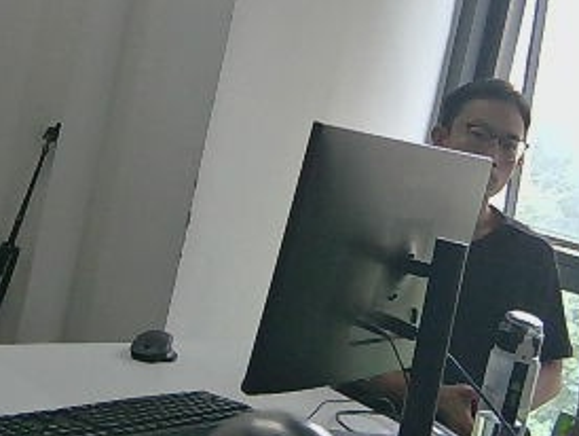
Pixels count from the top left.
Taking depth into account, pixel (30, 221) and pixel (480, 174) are 1.83 m apart.
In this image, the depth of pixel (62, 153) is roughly 2.72 m.
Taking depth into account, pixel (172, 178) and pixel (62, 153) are 0.37 m apart.
